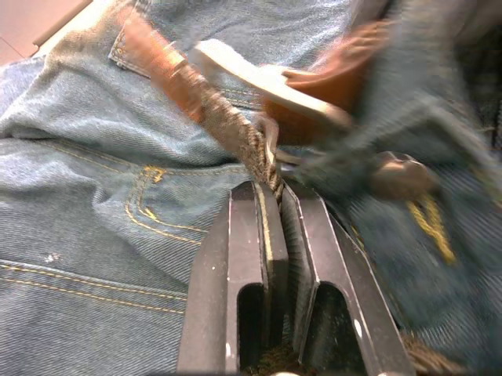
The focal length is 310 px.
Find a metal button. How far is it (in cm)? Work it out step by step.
Position in the image: (398, 178)
Opposite edges: (401, 199), (406, 154)
Apparent size = √((406 - 401)² + (199 - 154)²) = 45 px
Real size ≈ 1.2 cm
Distance from the camera = focal length · real size / apparent size = 310 · 1.2 / 45 = 8.3 cm
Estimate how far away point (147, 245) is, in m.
0.122
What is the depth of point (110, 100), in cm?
18.6
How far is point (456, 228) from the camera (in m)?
0.072
